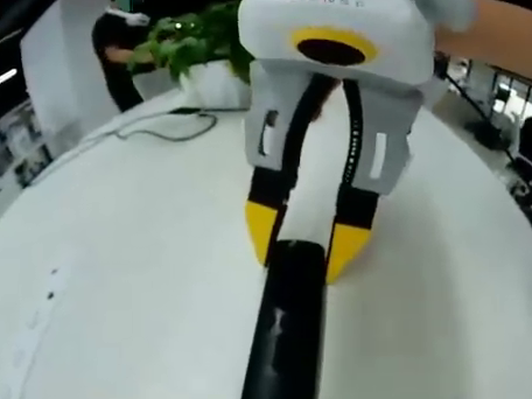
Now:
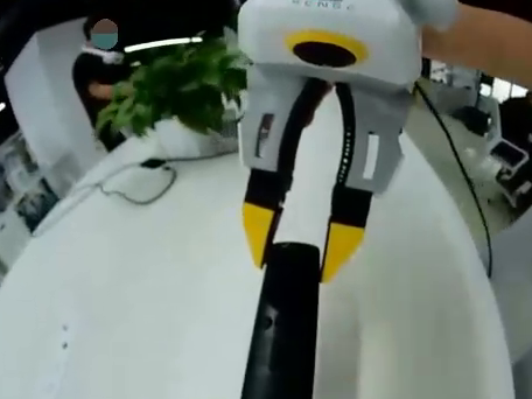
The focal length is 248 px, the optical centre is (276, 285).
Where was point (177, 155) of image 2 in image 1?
[214, 105]
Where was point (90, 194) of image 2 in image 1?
[102, 141]
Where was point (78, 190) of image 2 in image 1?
[87, 141]
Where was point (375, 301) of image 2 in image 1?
[481, 261]
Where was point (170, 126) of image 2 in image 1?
[216, 70]
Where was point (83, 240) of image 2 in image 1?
[92, 178]
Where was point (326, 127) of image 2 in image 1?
hidden
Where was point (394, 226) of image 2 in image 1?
[472, 198]
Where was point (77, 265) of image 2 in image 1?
[82, 201]
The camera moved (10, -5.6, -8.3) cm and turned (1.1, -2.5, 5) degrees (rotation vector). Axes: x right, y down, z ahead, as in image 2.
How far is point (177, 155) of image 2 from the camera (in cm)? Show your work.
Same point in image 1: (214, 105)
Lens distortion: too large to triangulate
Depth ~ 54.2 cm
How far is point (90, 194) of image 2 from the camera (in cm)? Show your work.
Same point in image 1: (102, 141)
Lens distortion: too large to triangulate
Depth ~ 56.9 cm
